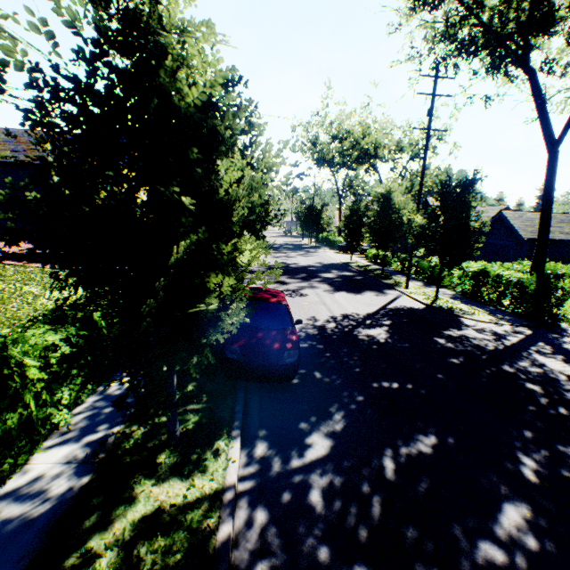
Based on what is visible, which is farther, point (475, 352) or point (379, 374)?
point (475, 352)

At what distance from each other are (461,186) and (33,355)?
16287mm

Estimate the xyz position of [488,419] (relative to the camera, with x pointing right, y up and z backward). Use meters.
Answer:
(4.25, -2.80, -5.95)

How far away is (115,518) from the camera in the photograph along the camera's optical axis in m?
3.58

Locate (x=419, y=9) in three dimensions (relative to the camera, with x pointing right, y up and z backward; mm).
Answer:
(7937, 16216, -16766)

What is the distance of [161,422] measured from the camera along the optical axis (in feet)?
17.3

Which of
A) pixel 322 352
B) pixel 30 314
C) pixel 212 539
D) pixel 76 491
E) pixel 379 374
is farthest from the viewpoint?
pixel 30 314

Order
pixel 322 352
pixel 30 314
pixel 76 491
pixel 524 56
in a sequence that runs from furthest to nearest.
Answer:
pixel 524 56, pixel 30 314, pixel 322 352, pixel 76 491

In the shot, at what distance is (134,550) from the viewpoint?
323 centimetres

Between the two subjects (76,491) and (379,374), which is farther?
(379,374)

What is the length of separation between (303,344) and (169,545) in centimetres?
633

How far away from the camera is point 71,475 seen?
4148mm

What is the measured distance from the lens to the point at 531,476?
15.1 feet

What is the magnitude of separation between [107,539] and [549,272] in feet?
91.8

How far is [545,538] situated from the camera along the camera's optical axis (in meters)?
3.67

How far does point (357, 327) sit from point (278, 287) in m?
7.01

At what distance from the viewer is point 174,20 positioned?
10.3ft

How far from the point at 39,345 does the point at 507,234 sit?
3223 cm

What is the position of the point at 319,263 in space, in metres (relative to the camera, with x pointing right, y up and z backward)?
(3.41, 2.17, -28.38)

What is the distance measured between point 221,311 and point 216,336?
1.40ft

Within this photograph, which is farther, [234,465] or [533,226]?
[533,226]

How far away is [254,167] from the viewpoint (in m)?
8.78

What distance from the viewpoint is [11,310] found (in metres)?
9.32
